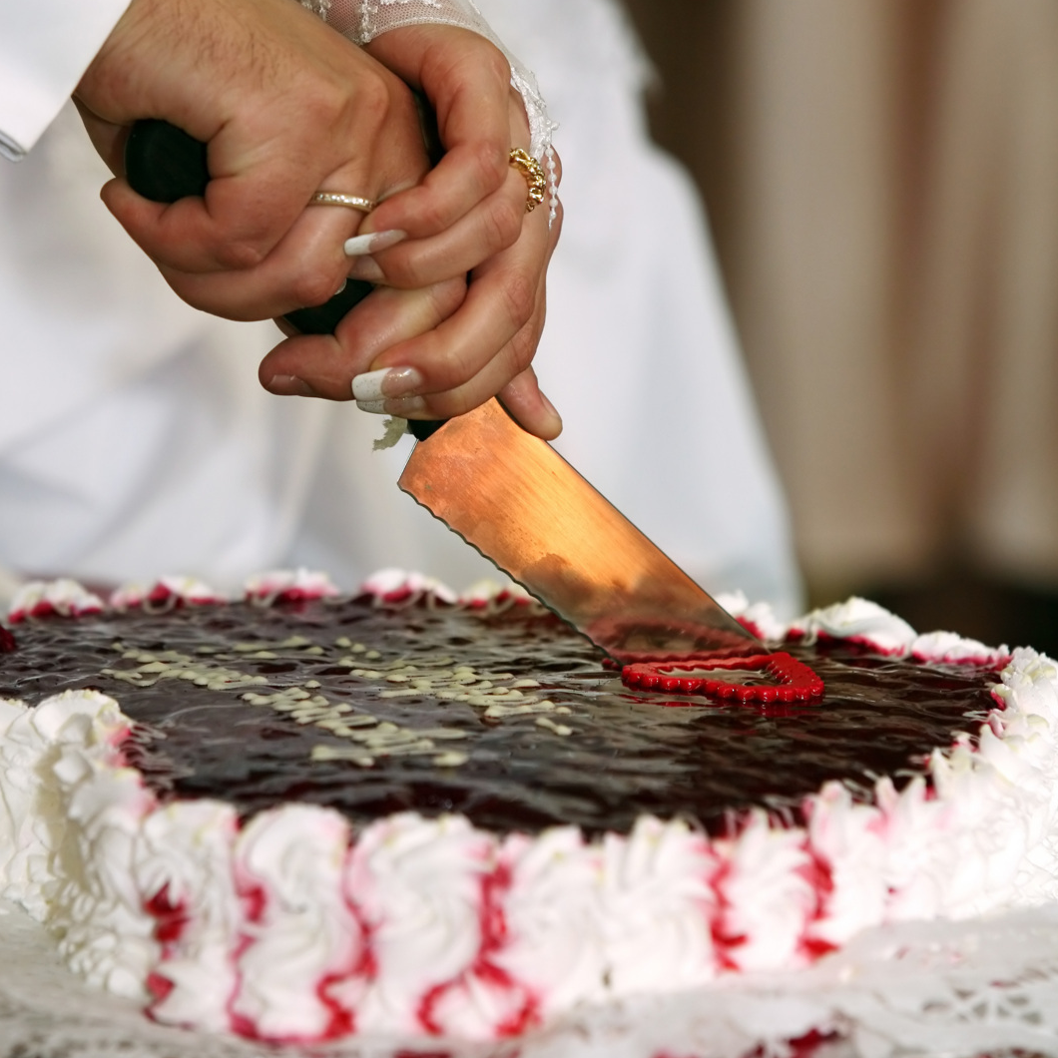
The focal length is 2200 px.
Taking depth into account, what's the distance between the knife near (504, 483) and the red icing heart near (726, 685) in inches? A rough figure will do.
4
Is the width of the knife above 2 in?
no
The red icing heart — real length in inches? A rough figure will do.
2
